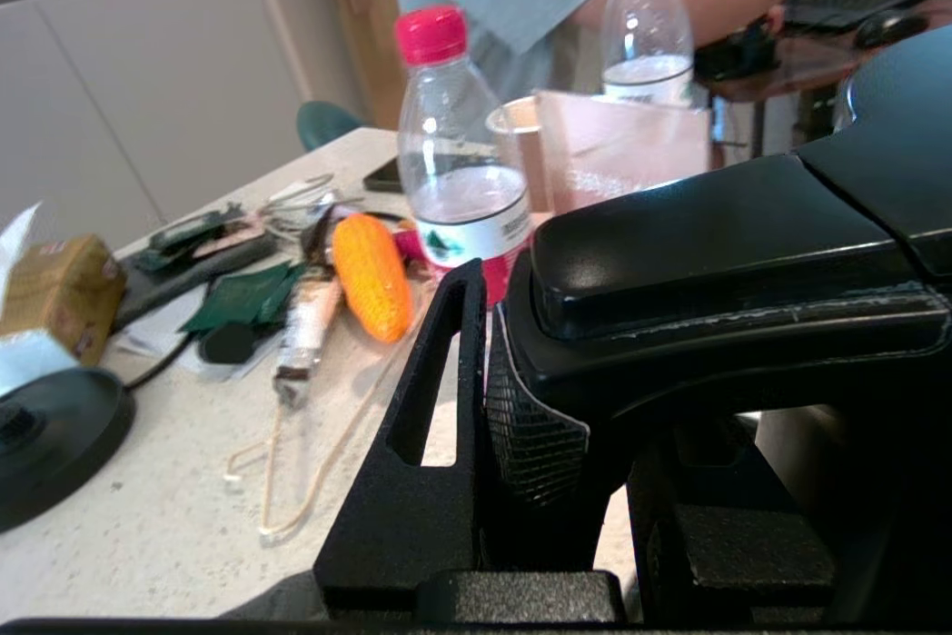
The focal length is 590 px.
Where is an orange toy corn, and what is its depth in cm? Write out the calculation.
Location: (367, 261)
Opposite edges: (343, 289), (402, 267)
Apparent size = √((402 - 343)² + (289 - 267)²) = 63 px
Real size ≈ 4.6 cm
Depth = focal length × real size / apparent size = 590 × 4.6 / 63 = 43.1 cm
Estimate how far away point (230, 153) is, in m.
1.747
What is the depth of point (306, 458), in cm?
34.8
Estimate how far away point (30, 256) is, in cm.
49.4
